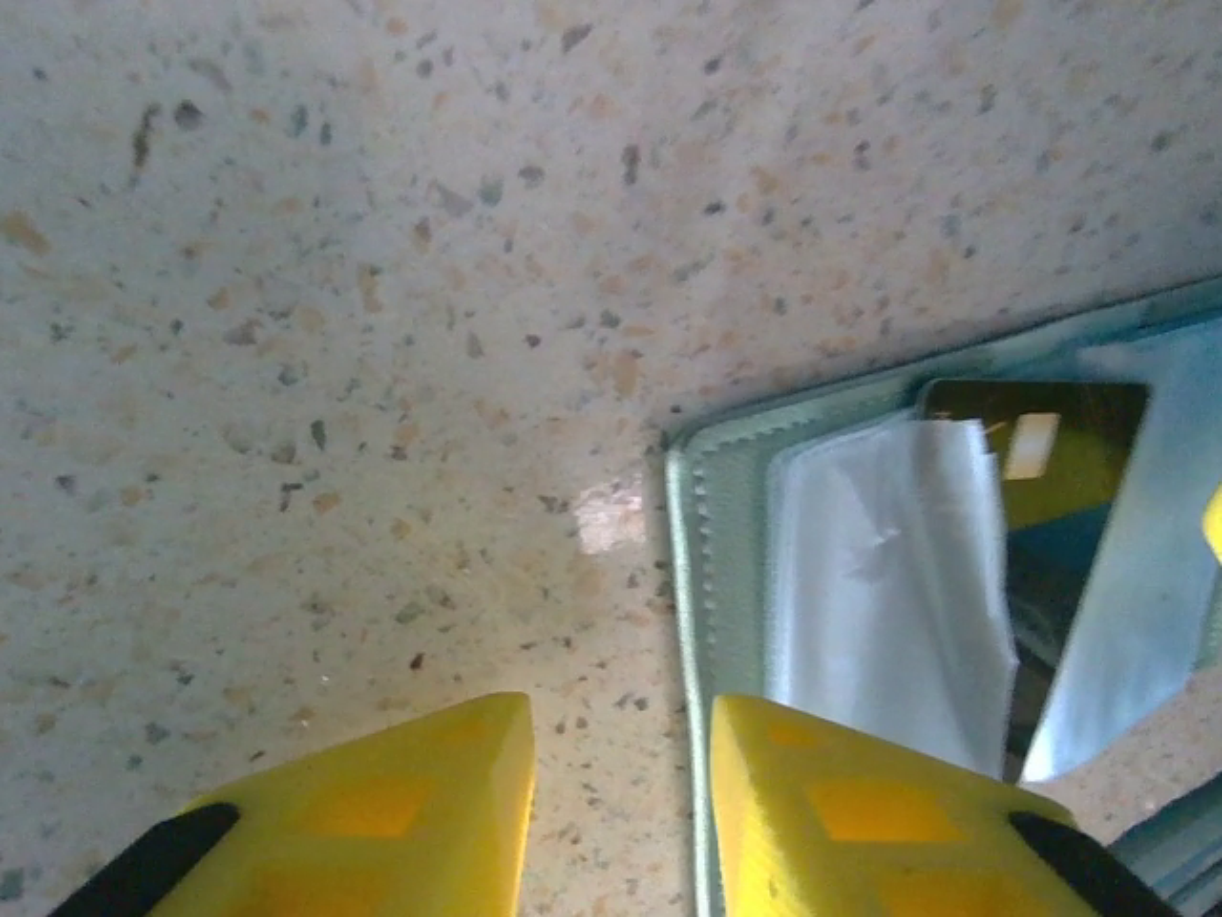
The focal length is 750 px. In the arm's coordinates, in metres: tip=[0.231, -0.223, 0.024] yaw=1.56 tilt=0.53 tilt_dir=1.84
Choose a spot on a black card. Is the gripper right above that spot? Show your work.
Black card: at (1041, 449)
Going straight down, the gripper lands at: (573, 673)
Gap right in the picture ≈ 0.081 m
Gap up in the picture ≈ 0.024 m
Picture right, in the arm's axes = (cos(yaw), sin(yaw)) = (cos(1.56), sin(1.56)) = (0.011, 1.000)
Picture up, in the arm's axes = (-sin(yaw), cos(yaw)) = (-1.000, 0.011)
Move = gap right * picture right + gap up * picture up = 0.081 * (0.011, 1.000) + 0.024 * (-1.000, 0.011) = (-0.023, 0.081) m
New position = tip + move = (0.231, -0.223) + (-0.023, 0.081) = (0.208, -0.142) m
Length of the move = sqrt((-0.023)^2 + 0.081^2) = 0.084 m
Lined up (within 0.02 m)? 0.084 >= 0.02, so no
